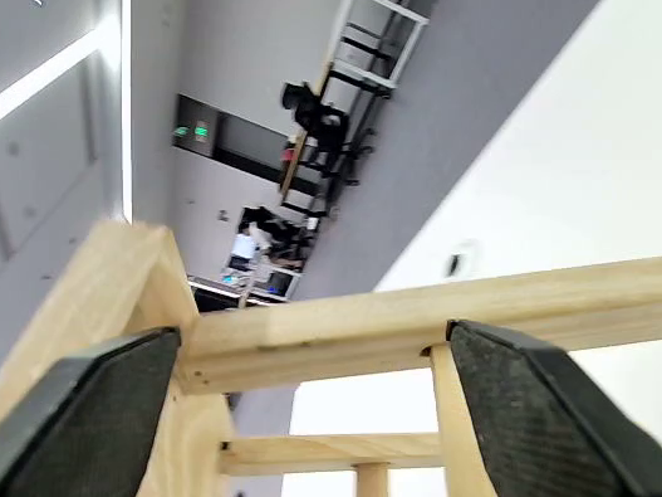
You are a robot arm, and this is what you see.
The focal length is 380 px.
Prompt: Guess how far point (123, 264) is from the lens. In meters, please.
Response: 0.107 m

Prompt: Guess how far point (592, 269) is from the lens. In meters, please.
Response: 0.110 m

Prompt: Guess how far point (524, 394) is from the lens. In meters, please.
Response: 0.067 m

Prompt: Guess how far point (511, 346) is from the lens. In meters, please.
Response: 0.072 m

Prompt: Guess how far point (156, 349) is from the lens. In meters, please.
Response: 0.086 m

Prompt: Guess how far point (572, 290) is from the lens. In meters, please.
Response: 0.111 m

